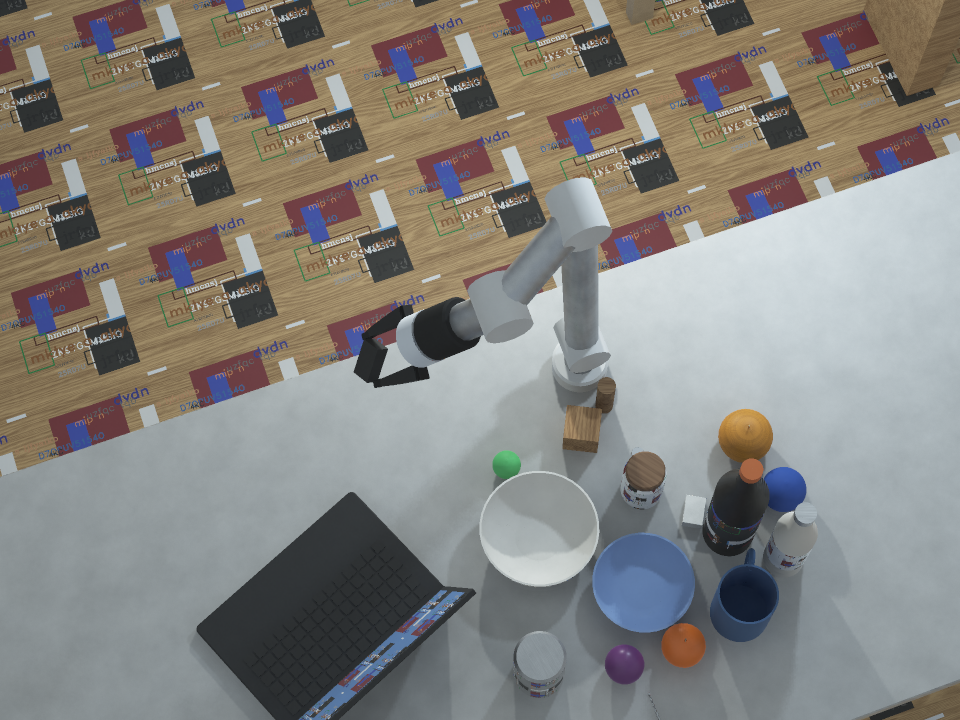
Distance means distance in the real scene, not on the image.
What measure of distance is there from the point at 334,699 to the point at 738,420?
2.351ft

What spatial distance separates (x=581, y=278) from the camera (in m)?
2.535

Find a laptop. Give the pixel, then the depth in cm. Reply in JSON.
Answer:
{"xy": [329, 616], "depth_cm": 277.8}

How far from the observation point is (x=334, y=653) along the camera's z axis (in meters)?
2.758

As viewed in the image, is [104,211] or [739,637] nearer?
[739,637]

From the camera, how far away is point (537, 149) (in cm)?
385.3

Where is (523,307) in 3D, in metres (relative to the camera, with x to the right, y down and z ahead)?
(0.055, -0.066, 2.413)

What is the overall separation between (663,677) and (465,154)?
4.705 feet

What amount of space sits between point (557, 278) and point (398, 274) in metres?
0.313

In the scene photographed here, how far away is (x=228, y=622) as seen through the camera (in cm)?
277.8

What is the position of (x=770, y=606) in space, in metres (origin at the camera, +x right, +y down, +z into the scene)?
(0.418, 0.355, 2.746)

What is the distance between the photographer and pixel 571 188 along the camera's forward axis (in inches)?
93.81

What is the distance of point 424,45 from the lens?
3.943m

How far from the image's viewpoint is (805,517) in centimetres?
259.5

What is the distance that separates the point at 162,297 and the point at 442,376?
1011 millimetres

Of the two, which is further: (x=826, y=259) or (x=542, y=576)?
(x=826, y=259)

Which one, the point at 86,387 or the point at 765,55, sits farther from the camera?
the point at 765,55

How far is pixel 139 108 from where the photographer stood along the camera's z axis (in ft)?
12.795
